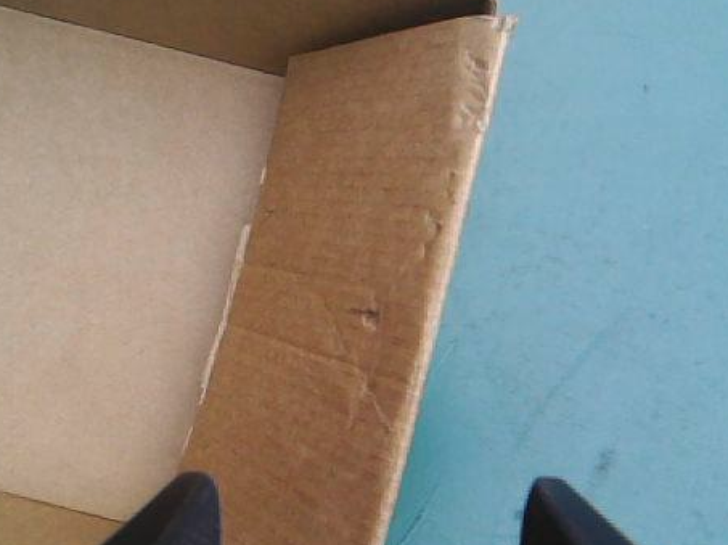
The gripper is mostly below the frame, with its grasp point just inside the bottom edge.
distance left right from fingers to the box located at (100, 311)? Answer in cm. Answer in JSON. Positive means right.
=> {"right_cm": -10.0}
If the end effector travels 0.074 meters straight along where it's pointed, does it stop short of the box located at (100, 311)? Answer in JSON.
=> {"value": true}
